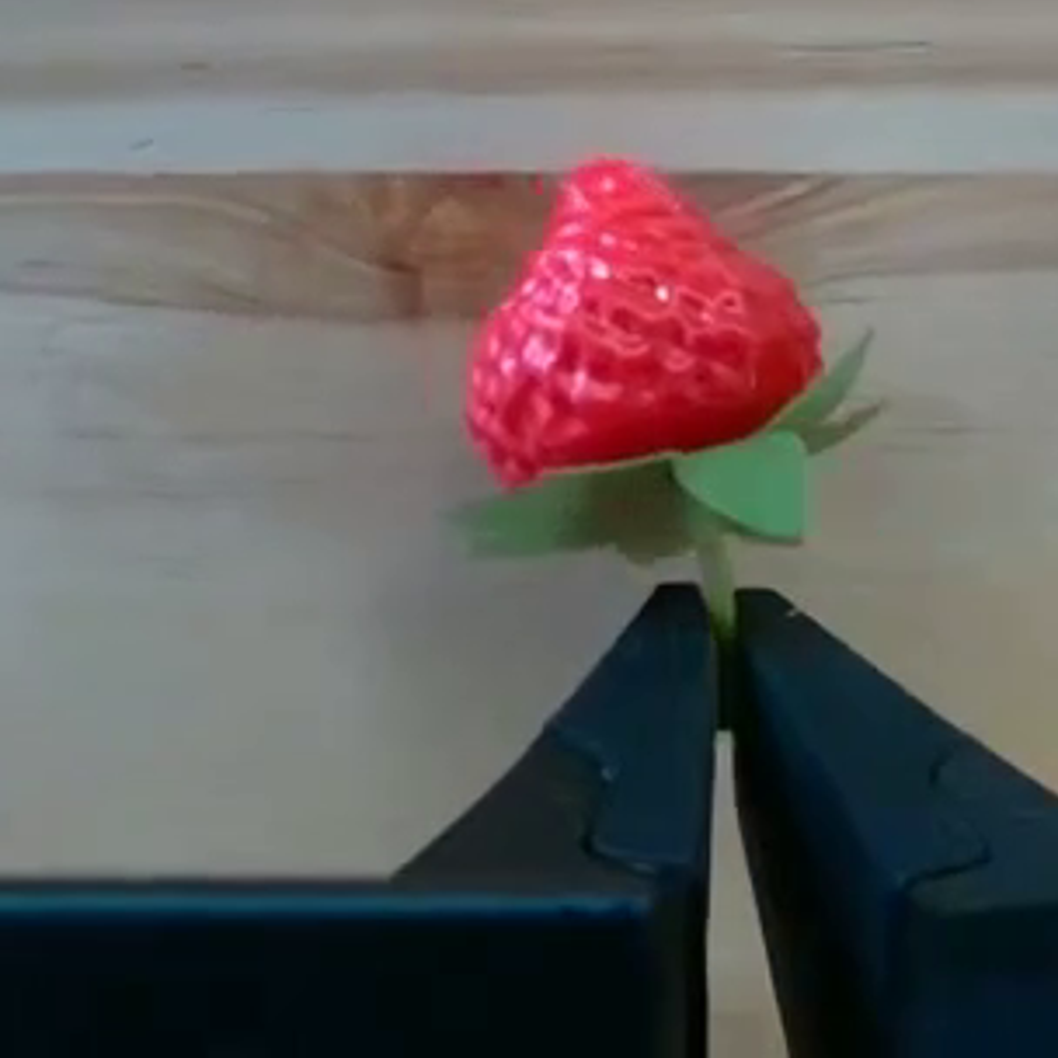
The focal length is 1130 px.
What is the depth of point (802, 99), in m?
0.120
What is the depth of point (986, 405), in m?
0.128
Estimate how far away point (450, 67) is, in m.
0.115
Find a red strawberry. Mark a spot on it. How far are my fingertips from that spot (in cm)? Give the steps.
Where the fingertips would meet: pixel (710, 637), depth ~ 11.0 cm
Red strawberry: pixel (649, 346), depth ~ 9.5 cm
Forward = object depth - fingertip depth = 9.5 - 11.0 = -1.5 cm
Right of the fingertips ~ -0.6 cm
Down from the fingertips ~ -2.7 cm
Straight-line distance = sqrt(forward**2 + right**2 + down**2) = sqrt((-1.5)**2 + (-0.6)**2 + (-2.7)**2) = 3.1 cm
